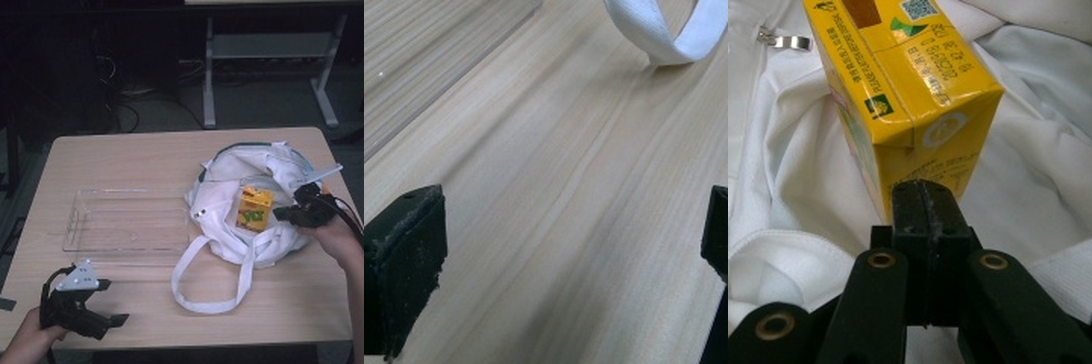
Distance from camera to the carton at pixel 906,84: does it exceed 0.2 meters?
no
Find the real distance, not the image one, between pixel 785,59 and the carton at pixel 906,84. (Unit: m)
0.145
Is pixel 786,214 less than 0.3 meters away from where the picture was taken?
yes
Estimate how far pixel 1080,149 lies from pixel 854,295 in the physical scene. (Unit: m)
0.164
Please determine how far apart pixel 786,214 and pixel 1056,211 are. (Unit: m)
0.139
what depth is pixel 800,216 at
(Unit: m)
0.153
